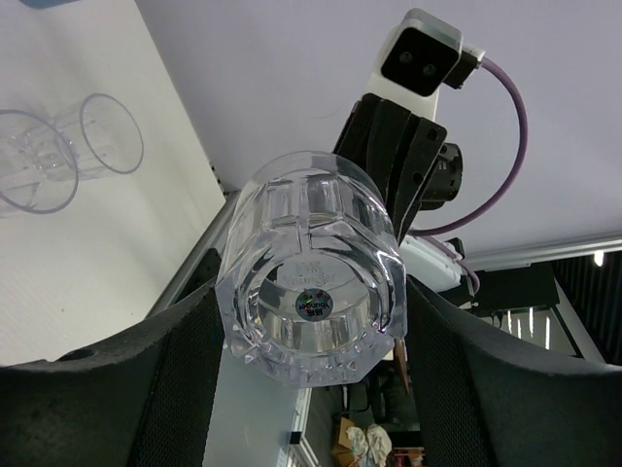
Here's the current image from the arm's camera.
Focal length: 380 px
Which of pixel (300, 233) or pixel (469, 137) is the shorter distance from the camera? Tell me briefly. For pixel (300, 233) versus pixel (469, 137), closer to the camera is pixel (300, 233).
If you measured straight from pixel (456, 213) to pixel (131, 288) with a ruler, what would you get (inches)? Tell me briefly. The actual distance between pixel (456, 213) and pixel (131, 288) is close to 25.6 inches.
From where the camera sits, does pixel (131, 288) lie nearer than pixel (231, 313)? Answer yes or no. No
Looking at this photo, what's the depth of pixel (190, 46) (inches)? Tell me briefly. From the lens, pixel (190, 46) is about 27.9 inches away.
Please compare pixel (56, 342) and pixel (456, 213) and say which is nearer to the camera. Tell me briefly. Checking pixel (56, 342) against pixel (456, 213), the one with less depth is pixel (56, 342).
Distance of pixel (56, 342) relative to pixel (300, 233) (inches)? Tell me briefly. Pixel (300, 233) and pixel (56, 342) sit about 15.4 inches from each other.
